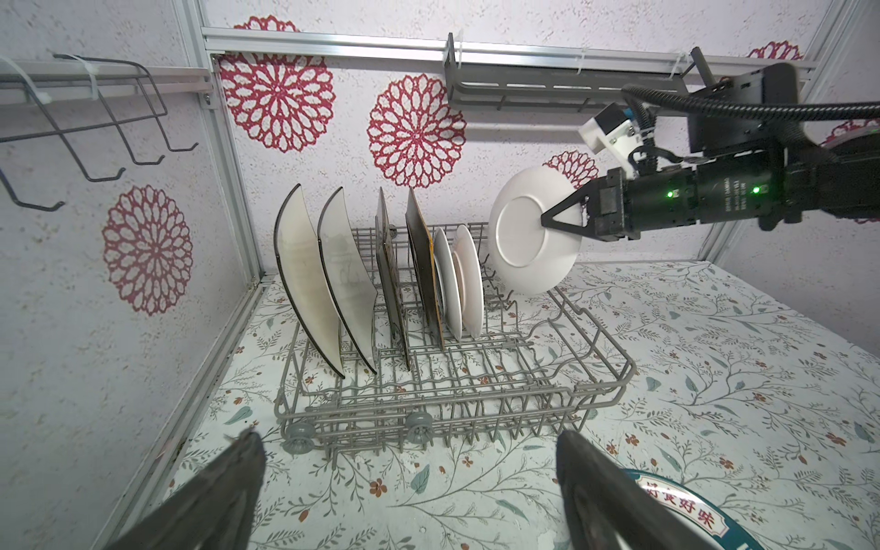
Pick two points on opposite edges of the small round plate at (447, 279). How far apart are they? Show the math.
Actual size ≈ 16.5 cm
Edge pixels: (439, 228), (457, 338)
Apparent size = √((457 − 439)² + (338 − 228)²) = 111 px
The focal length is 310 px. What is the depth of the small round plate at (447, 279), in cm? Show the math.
Distance = focal length × actual size ÷ apparent size = 310 × 16.5 ÷ 111 = 46.1 cm
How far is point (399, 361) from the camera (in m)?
0.500
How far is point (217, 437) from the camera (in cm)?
38.8
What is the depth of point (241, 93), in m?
0.578
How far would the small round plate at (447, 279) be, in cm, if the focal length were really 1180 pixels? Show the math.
Distance = focal length × actual size ÷ apparent size = 1180 × 16.5 ÷ 111 = 175.4 cm
